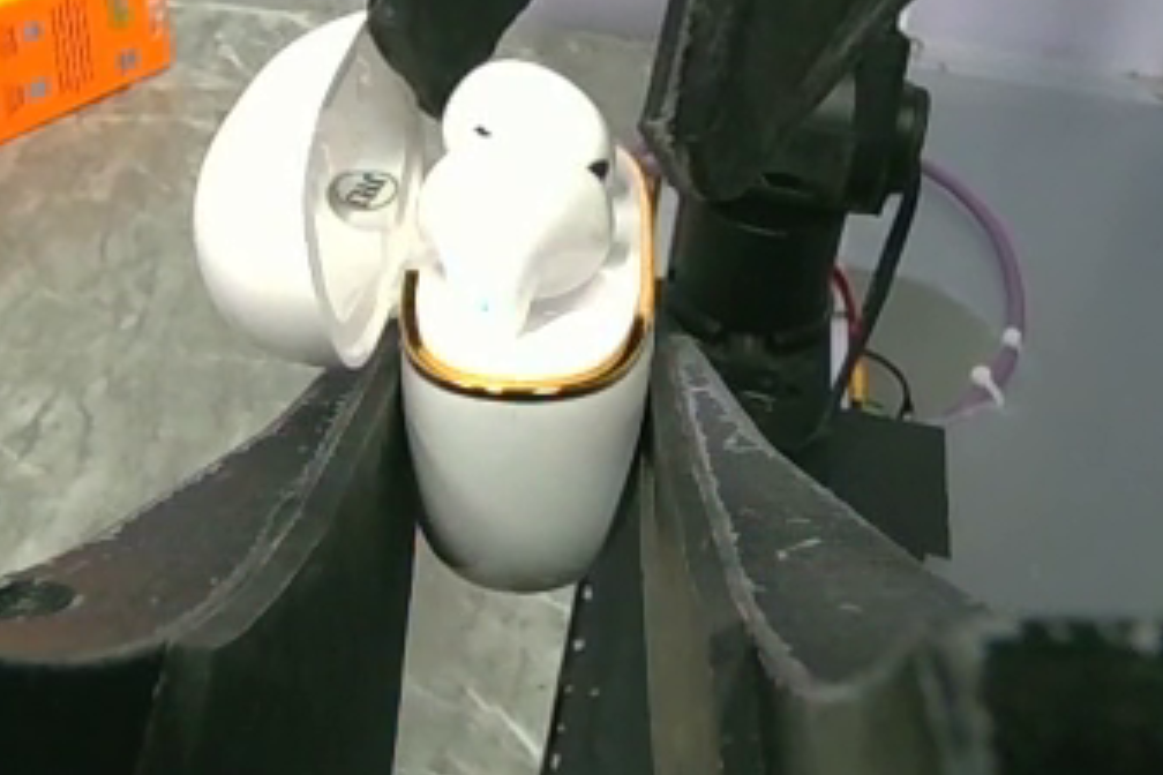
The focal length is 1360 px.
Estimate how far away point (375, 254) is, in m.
0.124
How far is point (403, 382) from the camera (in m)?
0.123
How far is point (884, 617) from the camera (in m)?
0.073
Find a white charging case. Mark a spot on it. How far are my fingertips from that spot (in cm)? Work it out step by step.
Where the fingertips would meet: at (540, 357), depth ~ 14.9 cm
White charging case: at (309, 178), depth ~ 12.0 cm
Forward = object depth - fingertip depth = 12.0 - 14.9 = -2.9 cm
Right of the fingertips ~ -1.9 cm
Down from the fingertips ~ -1.9 cm
Distance = sqrt(forward**2 + right**2 + down**2) = sqrt((-2.9)**2 + (-1.9)**2 + (-1.9)**2) = 4.0 cm
